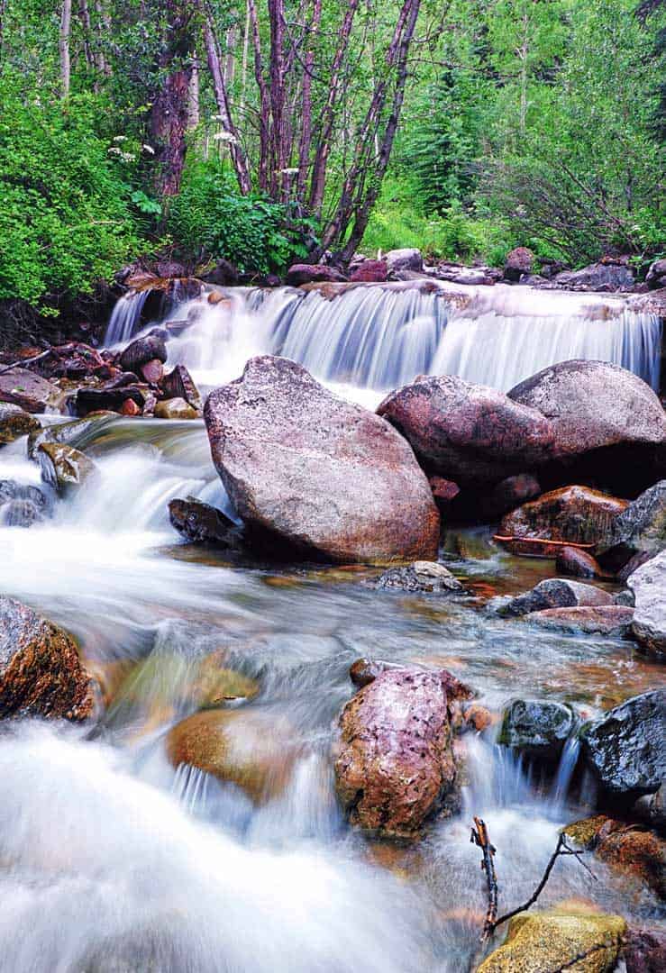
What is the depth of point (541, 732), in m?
3.561
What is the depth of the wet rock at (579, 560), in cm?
629.3
